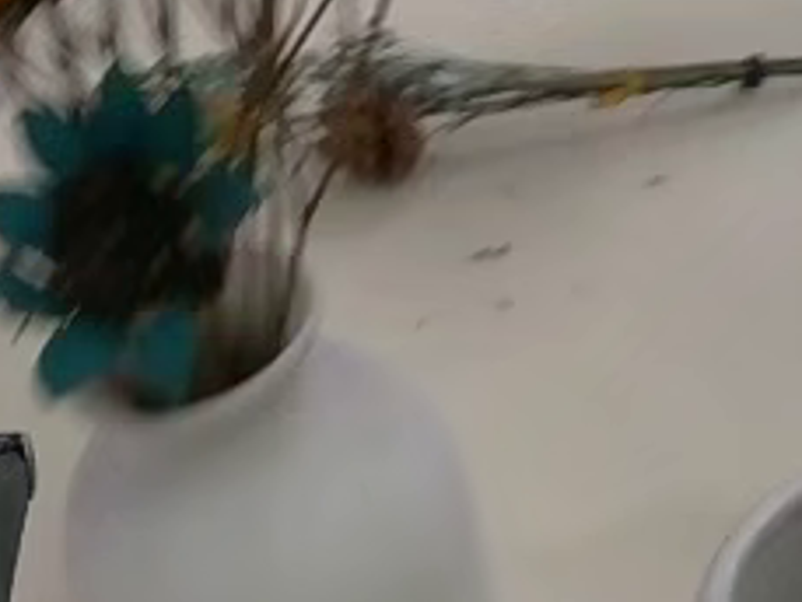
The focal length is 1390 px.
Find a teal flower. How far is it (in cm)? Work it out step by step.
Pixel: (117, 236)
Edges: (48, 389), (153, 95)
Size in pixels = sqrt((153 - 48)^2 + (389 - 95)^2) = 312 px
Real size ≈ 4.2 cm
Distance from the camera = focal length * real size / size in pixels = 1390 * 4.2 / 312 = 18.7 cm
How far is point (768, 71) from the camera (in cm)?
46.0
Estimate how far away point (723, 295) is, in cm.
39.1
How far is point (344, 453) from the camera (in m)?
0.223
